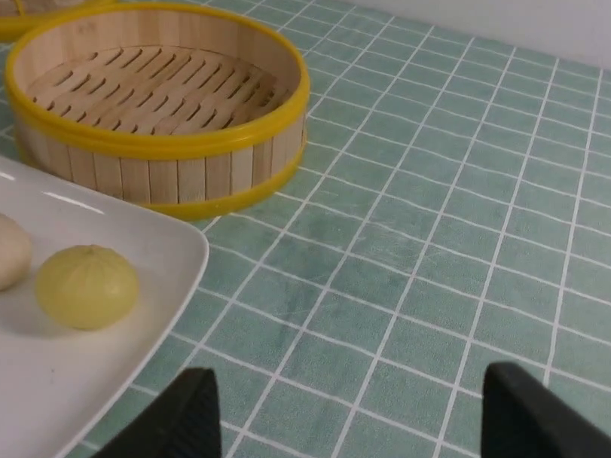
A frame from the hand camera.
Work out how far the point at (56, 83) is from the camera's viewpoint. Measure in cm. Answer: 56.1 centimetres
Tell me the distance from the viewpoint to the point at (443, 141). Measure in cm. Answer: 60.7 centimetres
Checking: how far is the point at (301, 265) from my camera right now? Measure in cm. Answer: 46.3 centimetres
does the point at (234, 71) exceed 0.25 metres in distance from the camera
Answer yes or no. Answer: yes
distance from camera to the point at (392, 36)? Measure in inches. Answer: 30.6 inches
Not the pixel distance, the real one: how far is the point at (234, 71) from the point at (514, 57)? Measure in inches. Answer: 13.2 inches
